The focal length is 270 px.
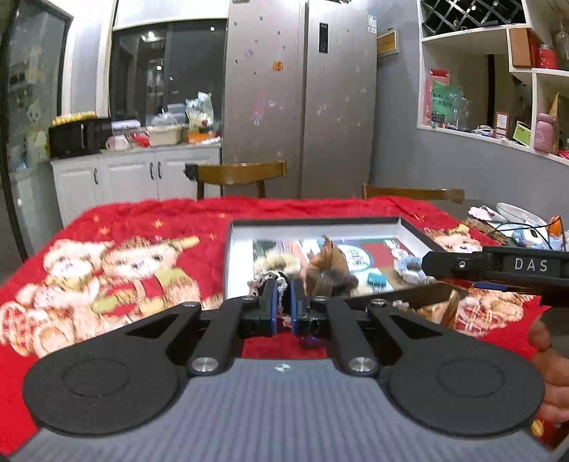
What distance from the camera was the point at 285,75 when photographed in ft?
4.288

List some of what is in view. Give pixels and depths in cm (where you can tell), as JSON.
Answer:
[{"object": "box", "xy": [313, 222], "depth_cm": 45.9}, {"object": "red teddy-bear cloth", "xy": [124, 277], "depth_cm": 32.5}, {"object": "black-and-white lace scrunchie", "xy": [265, 279]}]

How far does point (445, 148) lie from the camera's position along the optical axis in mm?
1094

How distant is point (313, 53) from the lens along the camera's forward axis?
4.221ft

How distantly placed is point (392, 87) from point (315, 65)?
0.504 metres

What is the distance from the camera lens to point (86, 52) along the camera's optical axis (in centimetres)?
143.1

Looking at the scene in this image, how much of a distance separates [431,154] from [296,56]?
0.904 metres

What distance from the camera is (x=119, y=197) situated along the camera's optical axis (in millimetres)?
1637

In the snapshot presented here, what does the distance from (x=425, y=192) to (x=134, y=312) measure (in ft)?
3.276

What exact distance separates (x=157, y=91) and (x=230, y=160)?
3.776ft

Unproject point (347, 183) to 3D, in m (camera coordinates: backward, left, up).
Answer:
(-1.635, -0.396, 0.249)

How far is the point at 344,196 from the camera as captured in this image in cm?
165.9

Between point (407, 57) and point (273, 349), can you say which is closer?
point (273, 349)

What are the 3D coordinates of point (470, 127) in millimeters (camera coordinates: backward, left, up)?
(-1046, -943, 488)

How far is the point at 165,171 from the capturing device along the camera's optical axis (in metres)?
1.674

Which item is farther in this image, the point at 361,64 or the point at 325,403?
the point at 361,64

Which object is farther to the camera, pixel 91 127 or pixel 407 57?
pixel 91 127

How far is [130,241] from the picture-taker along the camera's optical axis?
427 mm
